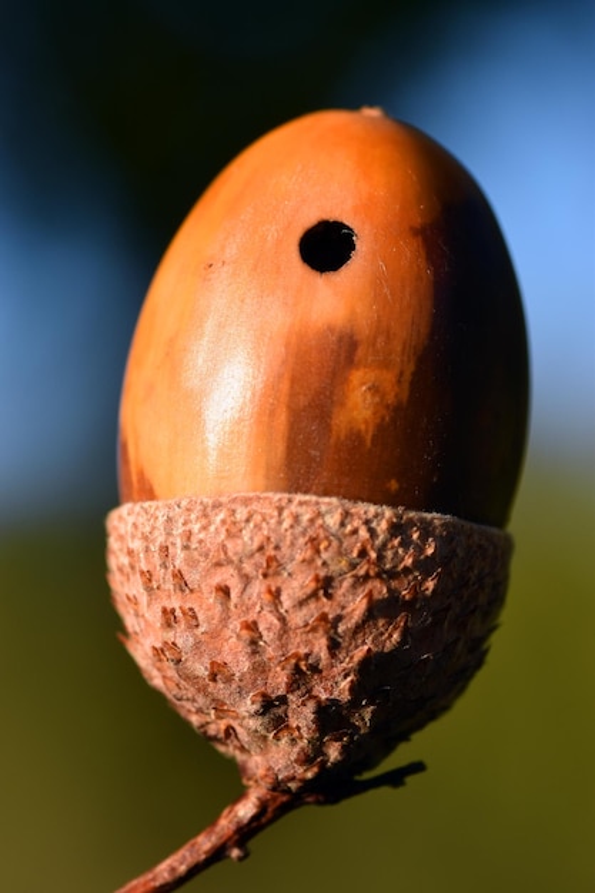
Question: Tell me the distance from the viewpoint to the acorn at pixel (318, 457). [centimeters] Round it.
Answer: ~7cm

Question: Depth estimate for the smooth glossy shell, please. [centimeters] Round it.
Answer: ~7cm

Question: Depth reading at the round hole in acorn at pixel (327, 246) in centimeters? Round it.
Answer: ~8cm

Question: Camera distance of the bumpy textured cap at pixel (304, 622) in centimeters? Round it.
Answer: ~7cm

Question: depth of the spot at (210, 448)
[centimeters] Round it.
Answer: ~7cm

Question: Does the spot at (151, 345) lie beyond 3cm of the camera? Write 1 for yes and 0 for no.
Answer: 1

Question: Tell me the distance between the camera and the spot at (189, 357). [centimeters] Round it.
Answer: ~8cm

